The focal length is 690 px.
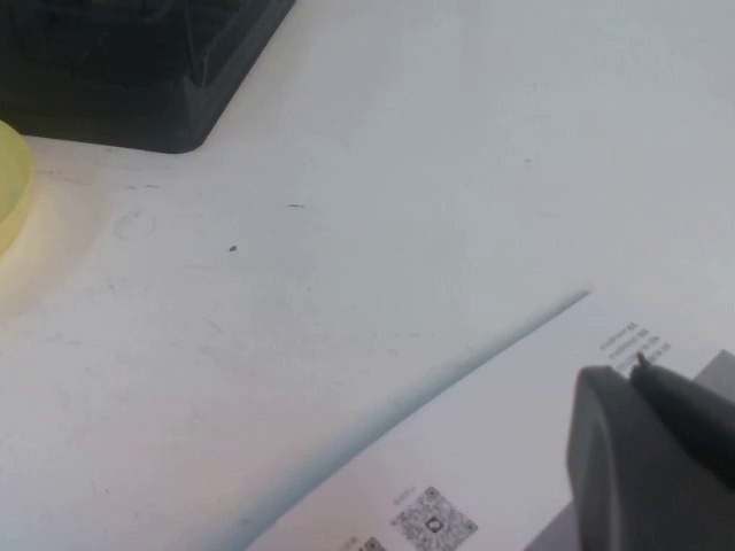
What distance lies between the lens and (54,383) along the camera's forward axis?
0.27 m

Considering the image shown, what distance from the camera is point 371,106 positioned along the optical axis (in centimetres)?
44.8

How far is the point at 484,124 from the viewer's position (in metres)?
0.43

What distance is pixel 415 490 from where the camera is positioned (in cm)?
23.5

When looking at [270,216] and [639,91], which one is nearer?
[270,216]

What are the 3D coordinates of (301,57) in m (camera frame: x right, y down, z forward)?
(-0.041, -0.161, 0.498)

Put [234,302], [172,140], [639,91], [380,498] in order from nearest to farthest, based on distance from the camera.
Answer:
1. [380,498]
2. [234,302]
3. [172,140]
4. [639,91]

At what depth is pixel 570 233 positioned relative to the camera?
35.1cm

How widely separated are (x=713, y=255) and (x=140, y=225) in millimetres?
281

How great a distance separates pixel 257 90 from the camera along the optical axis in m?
0.46

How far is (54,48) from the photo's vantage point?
0.38 meters

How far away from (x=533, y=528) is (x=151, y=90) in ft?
0.95

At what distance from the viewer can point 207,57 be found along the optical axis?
40.4 cm

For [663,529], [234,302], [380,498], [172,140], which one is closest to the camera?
[663,529]

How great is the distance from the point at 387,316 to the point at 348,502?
9.3 cm

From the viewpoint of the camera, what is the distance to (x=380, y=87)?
0.47m

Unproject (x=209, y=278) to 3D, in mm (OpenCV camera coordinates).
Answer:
(-68, -2, 317)

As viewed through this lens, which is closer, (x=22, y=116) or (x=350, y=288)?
(x=350, y=288)

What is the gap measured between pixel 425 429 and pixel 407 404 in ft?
0.05

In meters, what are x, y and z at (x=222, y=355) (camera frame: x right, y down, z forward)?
(-0.055, 0.029, 0.282)

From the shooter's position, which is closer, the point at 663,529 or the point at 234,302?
the point at 663,529

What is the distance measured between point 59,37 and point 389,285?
229mm

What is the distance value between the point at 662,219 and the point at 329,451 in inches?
8.73
